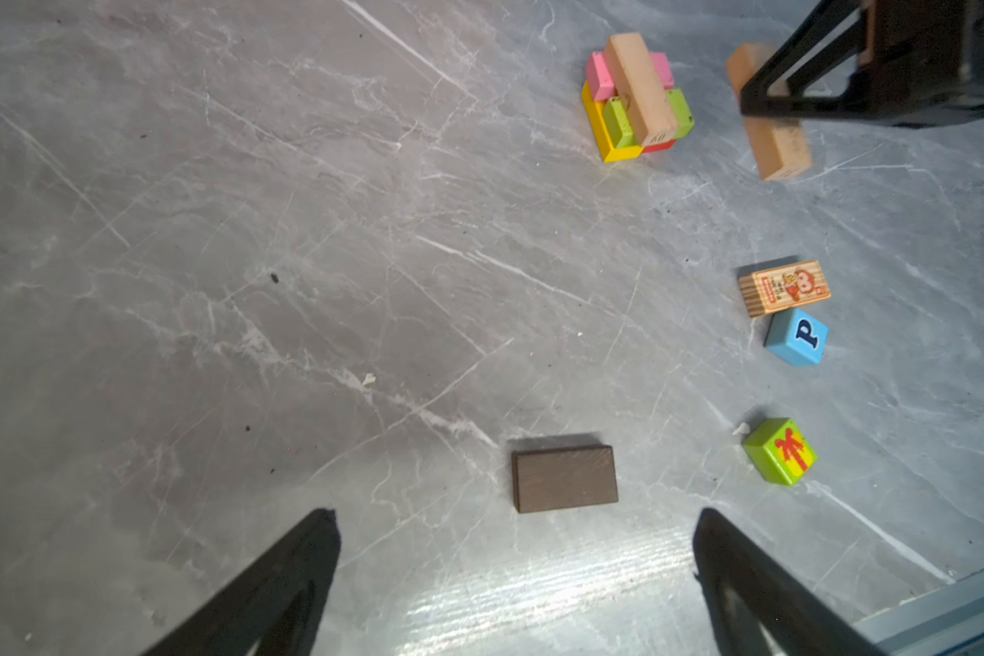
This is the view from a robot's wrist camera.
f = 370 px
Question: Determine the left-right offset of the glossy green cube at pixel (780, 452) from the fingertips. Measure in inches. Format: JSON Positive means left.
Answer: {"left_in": -6.6}

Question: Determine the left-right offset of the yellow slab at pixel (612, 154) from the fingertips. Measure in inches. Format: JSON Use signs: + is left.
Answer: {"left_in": -3.0}

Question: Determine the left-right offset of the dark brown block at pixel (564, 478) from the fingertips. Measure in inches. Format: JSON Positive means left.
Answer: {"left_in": -1.1}

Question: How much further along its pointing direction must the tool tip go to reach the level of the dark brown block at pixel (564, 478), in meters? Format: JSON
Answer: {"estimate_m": 0.091}

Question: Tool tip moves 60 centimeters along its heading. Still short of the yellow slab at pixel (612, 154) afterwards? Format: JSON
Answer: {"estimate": false}

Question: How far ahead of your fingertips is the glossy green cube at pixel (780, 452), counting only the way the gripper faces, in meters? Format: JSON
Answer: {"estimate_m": 0.110}

